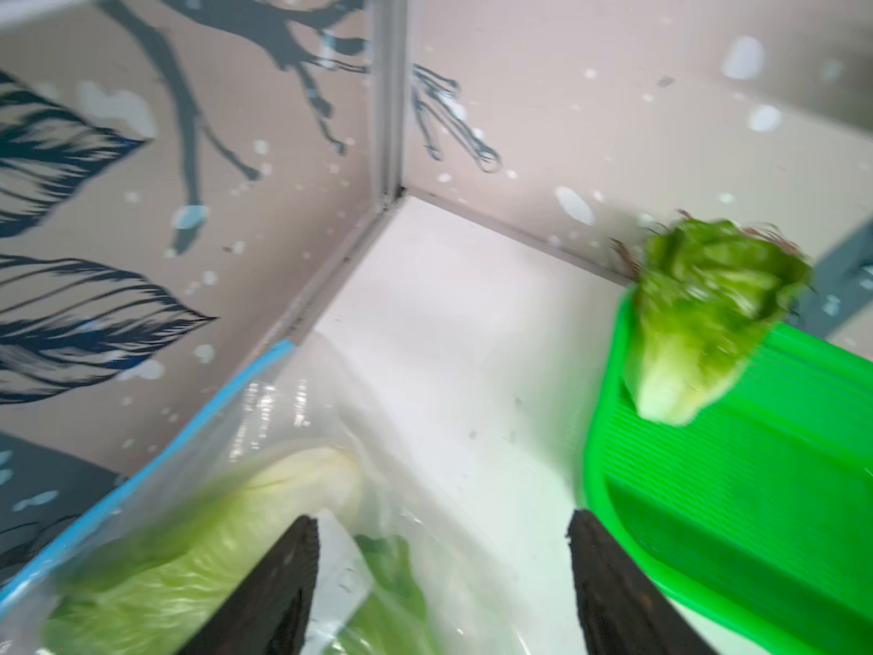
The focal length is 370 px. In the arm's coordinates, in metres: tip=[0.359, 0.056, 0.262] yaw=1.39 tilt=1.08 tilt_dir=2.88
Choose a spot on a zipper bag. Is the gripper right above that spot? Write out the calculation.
Zipper bag: at (143, 494)
Going straight down, the gripper lands at: (399, 567)
Offset right in the picture ≈ -0.173 m
Offset up in the picture ≈ 0.039 m
Picture right, in the arm's axes = (cos(yaw), sin(yaw)) = (cos(1.39), sin(1.39)) = (0.180, 0.984)
Picture up, in the arm's axes = (-sin(yaw), cos(yaw)) = (-0.984, 0.180)
Move = offset right × picture right + offset up × picture up = -0.173 × (0.180, 0.984) + 0.039 × (-0.984, 0.180) = (-0.070, -0.163) m
Goal = tip + move = (0.359, 0.056) + (-0.070, -0.163) = (0.289, -0.107) m
Length of the move = √((-0.070)² + (-0.163)²) = 0.177 m
Lined up (within 0.02 m)? 0.177 ≥ 0.02, so no
